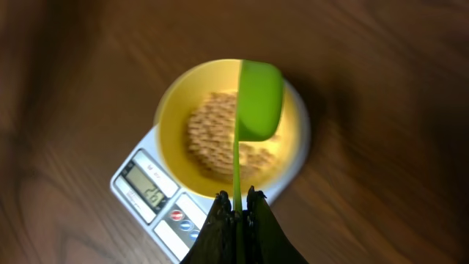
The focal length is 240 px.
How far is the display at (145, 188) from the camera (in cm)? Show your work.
Real span ~ 5.2 cm
Endpoints: (128, 171), (160, 202)
Span in pixels = sqrt((160 - 128)**2 + (202 - 171)**2) = 45 px
Depth = focal length * real span / span in pixels = 240 * 5.2 / 45 = 27.7 cm
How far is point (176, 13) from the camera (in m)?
0.34
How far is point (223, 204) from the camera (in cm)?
8.7
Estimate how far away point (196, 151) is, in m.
0.23
